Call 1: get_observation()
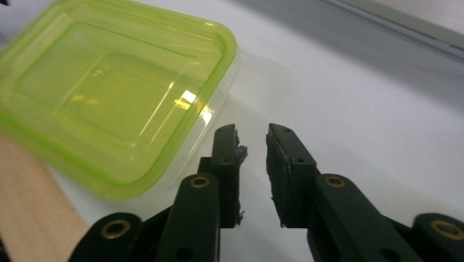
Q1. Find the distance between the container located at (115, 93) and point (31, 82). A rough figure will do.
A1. Around 0.09 metres.

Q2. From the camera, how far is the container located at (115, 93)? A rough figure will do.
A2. Estimated at 0.19 metres.

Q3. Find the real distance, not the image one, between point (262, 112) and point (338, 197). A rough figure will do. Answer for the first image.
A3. ~0.11 metres

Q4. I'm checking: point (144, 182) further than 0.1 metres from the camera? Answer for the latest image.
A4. yep

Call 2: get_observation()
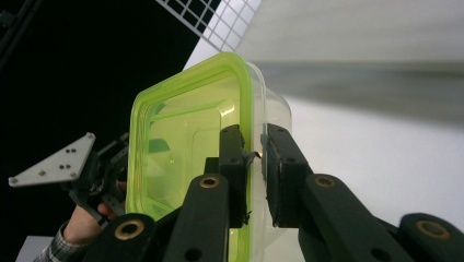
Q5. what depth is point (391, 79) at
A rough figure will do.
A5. Around 0.20 metres.

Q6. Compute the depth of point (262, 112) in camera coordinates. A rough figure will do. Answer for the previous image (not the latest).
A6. Estimated at 0.17 metres.

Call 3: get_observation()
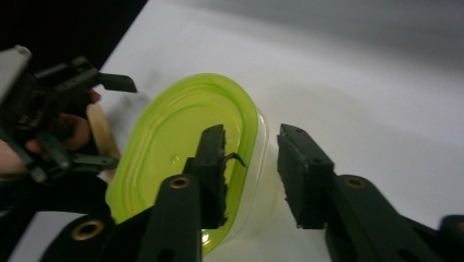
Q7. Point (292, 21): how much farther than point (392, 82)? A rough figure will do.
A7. Depth difference is 0.06 metres.

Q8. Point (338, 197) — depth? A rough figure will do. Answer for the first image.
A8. It's 0.06 metres away.

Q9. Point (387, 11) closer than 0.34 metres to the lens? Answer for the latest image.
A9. yep

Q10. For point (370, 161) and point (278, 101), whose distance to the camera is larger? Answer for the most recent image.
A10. Point (278, 101), by depth.

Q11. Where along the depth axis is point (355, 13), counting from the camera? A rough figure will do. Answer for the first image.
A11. 0.19 metres from the camera.

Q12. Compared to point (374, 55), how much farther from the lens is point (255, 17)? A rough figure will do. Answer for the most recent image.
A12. 0.08 metres behind.

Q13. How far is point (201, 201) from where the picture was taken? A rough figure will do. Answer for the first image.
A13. It's roughly 0.06 metres from the lens.

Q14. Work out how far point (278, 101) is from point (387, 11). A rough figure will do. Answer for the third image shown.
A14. About 0.09 metres.

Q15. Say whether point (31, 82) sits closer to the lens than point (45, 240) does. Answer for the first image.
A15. nope

